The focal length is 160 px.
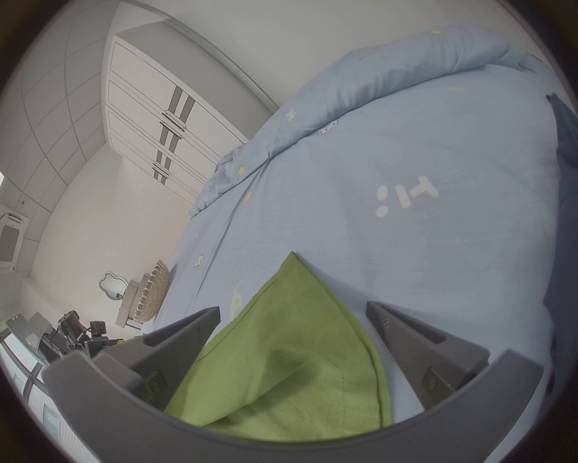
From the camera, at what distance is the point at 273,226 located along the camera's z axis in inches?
8.05

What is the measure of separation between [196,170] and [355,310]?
1691mm

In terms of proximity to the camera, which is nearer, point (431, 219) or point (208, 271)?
point (431, 219)

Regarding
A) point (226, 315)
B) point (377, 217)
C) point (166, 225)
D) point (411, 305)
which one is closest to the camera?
point (411, 305)

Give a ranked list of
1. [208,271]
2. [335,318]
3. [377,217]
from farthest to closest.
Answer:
[208,271] > [377,217] > [335,318]

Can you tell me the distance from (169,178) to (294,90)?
166.2 cm

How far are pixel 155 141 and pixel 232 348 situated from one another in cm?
180.8

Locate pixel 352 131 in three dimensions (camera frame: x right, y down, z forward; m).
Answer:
(0.100, -0.155, 0.206)

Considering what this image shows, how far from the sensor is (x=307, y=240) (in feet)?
0.486

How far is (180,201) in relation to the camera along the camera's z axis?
1951 millimetres

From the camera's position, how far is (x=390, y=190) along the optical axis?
0.113m

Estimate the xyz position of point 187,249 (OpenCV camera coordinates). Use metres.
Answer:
(-0.391, 0.069, 0.538)

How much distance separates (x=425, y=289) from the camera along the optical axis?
2.56 inches

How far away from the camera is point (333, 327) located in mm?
85

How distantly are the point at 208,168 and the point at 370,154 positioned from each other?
148.9 cm

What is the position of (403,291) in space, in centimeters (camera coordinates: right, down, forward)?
(6.6, 3.4, 7.3)

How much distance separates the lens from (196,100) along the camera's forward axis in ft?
2.383

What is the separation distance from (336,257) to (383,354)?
0.074 metres

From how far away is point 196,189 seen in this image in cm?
163.4

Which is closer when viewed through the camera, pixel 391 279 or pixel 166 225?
pixel 391 279

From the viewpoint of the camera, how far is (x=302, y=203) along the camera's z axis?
0.616 feet

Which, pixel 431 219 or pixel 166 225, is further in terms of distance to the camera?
pixel 166 225
